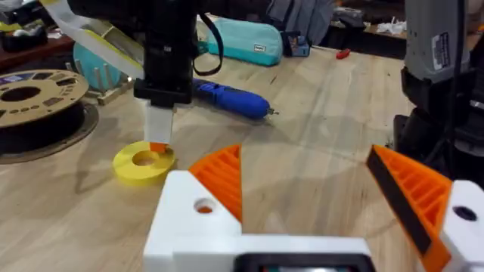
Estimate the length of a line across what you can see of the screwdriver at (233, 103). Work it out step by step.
True size ≈ 4.5 cm
Edge pixels: (231, 111), (238, 89)
Apparent size = √((238 - 231)² + (111 - 89)²) = 23 px
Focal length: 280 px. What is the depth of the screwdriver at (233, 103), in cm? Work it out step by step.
Depth = focal length × true size / apparent size = 280 × 4.5 / 23 = 54.8 cm
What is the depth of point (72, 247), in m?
0.303
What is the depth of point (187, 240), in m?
0.103
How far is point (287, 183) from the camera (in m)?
0.396
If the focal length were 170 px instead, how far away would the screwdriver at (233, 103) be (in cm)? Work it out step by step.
Depth = focal length × true size / apparent size = 170 × 4.5 / 23 = 33.3 cm
